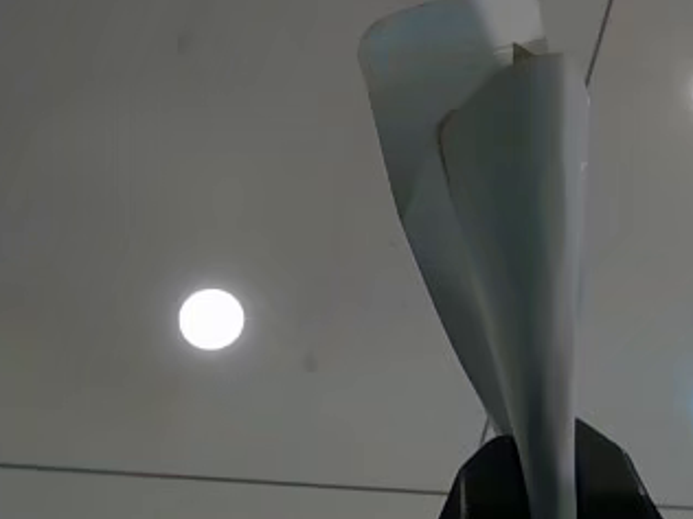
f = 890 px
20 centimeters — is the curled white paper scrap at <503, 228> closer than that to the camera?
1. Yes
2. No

1

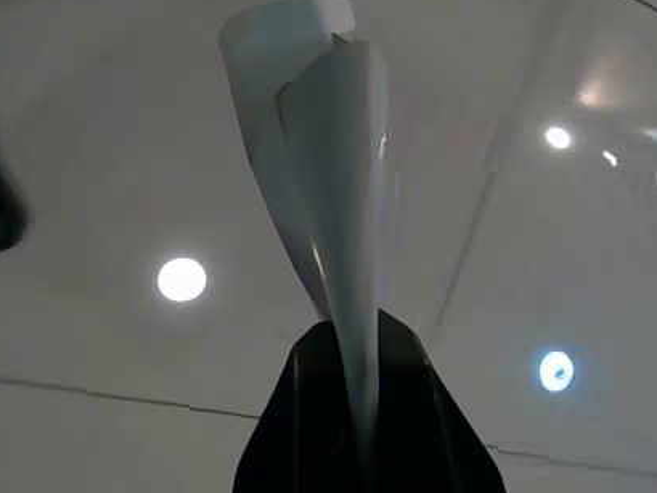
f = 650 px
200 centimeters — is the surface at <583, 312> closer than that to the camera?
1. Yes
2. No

1

